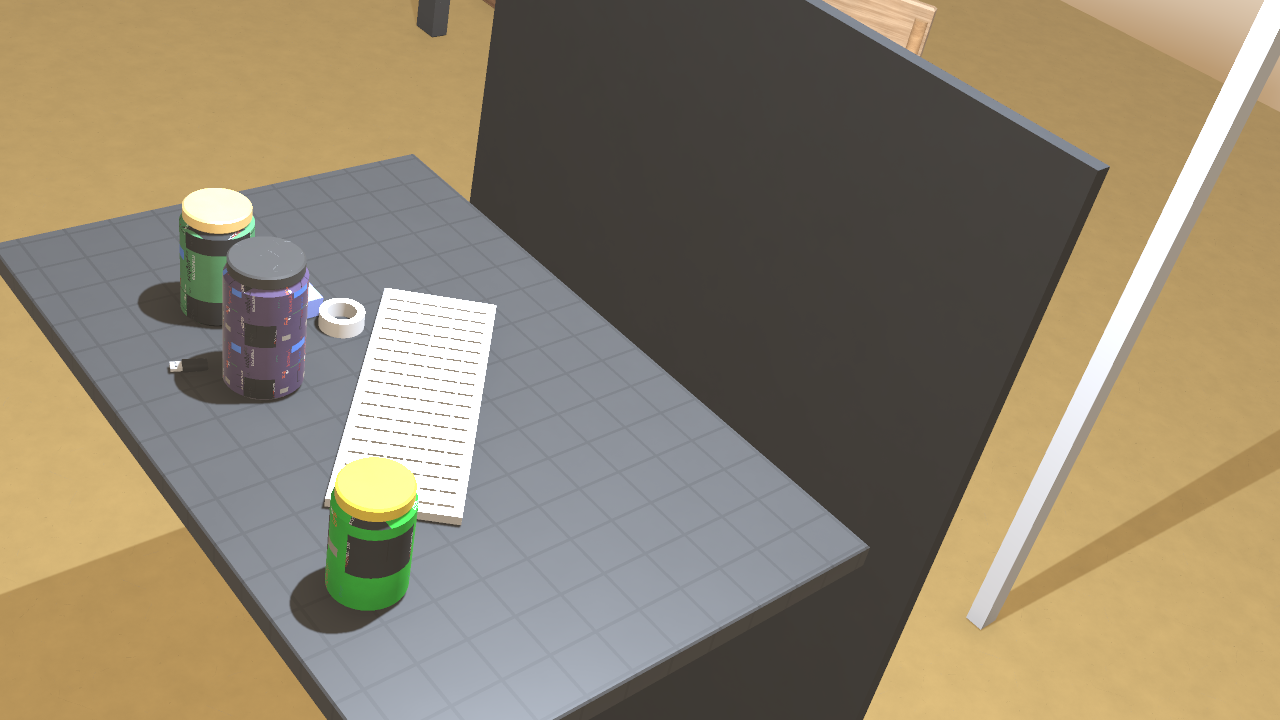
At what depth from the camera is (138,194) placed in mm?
3197

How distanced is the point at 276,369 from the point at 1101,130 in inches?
150.65

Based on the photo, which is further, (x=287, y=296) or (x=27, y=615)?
(x=27, y=615)

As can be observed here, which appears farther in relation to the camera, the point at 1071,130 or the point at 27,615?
the point at 1071,130

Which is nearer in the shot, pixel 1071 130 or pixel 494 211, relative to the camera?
pixel 494 211

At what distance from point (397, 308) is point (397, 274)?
9.5cm

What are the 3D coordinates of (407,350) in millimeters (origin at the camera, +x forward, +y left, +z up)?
(1471, 253, 10)

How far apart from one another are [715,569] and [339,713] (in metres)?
0.39

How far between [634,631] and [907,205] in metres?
0.51

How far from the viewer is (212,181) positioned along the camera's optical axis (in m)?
3.30

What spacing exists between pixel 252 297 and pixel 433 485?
0.825ft

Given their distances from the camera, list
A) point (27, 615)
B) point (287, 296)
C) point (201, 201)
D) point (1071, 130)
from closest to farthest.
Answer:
1. point (287, 296)
2. point (201, 201)
3. point (27, 615)
4. point (1071, 130)

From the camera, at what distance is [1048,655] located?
8.344ft

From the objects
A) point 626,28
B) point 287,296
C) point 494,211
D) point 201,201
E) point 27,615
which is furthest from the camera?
point 27,615

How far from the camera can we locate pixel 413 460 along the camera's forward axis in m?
1.33

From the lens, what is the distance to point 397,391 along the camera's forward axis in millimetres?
1413

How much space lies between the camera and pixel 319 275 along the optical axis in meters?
1.58

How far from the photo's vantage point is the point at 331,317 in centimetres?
148.9

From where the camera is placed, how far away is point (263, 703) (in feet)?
7.00

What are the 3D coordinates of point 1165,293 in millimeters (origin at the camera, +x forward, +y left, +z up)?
(3750, -1457, 184)

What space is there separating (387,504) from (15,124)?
2676 millimetres

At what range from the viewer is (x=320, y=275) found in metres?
1.58

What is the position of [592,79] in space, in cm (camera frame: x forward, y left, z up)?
(169.5, 6.0, 35.1)
